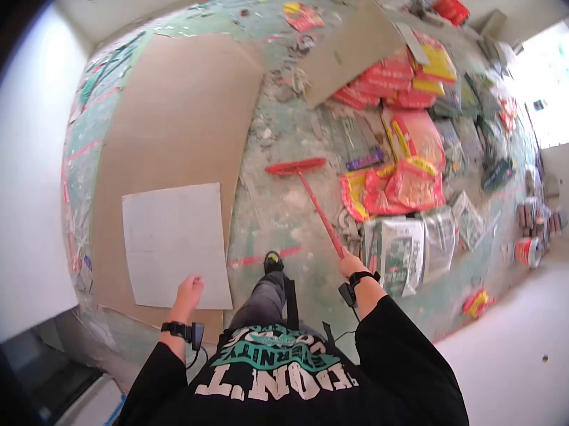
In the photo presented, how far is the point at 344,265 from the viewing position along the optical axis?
23.76 inches

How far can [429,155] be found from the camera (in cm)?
120.7

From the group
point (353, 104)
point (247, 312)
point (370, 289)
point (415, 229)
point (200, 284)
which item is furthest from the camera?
point (353, 104)

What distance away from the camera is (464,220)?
50.46 inches

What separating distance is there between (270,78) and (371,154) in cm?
91.3

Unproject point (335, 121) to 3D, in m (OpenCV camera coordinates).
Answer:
(0.349, -0.651, 1.411)

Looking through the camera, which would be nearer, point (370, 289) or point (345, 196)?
point (370, 289)

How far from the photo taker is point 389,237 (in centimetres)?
105.8

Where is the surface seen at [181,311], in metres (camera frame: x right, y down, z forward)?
(-0.249, 0.230, 0.438)

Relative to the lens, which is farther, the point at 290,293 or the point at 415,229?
the point at 415,229

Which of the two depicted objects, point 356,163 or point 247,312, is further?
point 356,163

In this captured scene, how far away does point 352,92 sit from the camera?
1.18 meters

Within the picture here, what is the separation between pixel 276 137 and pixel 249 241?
0.69 metres

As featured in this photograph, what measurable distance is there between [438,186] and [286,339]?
4.998ft

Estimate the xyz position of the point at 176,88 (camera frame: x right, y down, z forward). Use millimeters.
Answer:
(-867, -957, 1348)

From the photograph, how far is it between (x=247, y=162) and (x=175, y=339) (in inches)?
45.46

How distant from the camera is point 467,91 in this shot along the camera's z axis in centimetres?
126.9

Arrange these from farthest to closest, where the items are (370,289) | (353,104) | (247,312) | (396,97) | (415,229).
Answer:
(353,104) → (396,97) → (415,229) → (247,312) → (370,289)

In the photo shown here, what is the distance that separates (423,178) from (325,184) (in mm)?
686

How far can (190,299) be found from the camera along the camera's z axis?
48.7cm

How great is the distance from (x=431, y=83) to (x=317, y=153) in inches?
36.66

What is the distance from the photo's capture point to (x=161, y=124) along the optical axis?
133.9 cm

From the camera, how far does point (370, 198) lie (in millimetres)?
1315
